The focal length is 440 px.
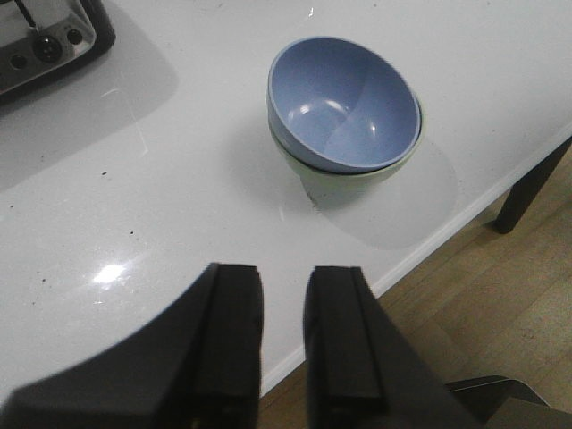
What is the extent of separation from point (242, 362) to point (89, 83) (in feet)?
1.61

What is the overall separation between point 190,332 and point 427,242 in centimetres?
32.3

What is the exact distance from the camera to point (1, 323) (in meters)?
0.35

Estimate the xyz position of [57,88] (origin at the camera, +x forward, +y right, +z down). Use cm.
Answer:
(49.4, -25.6, -11.9)

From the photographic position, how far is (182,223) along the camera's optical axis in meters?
0.39

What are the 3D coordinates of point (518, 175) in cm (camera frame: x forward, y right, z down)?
(40.6, 21.3, -1.7)

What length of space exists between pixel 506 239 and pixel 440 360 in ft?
1.29

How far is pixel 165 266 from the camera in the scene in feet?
1.22

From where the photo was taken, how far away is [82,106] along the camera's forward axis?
1.560 ft

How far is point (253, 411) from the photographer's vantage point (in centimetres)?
7.5

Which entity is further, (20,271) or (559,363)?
(559,363)

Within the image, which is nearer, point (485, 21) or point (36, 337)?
point (36, 337)

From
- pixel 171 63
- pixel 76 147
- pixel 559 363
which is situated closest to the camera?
pixel 76 147

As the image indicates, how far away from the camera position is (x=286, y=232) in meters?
0.38

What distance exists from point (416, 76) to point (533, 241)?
0.94 m

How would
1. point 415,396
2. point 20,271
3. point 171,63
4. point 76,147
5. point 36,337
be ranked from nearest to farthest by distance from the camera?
1. point 415,396
2. point 36,337
3. point 20,271
4. point 76,147
5. point 171,63

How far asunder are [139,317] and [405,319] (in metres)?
0.89

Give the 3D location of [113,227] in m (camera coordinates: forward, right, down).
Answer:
(0.393, -0.155, 0.029)

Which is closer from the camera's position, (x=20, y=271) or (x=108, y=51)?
(x=20, y=271)

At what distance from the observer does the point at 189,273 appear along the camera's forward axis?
1.203ft

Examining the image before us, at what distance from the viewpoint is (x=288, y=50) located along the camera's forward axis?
14.46 inches

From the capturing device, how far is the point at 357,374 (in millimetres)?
76

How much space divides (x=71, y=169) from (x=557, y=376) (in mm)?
1118
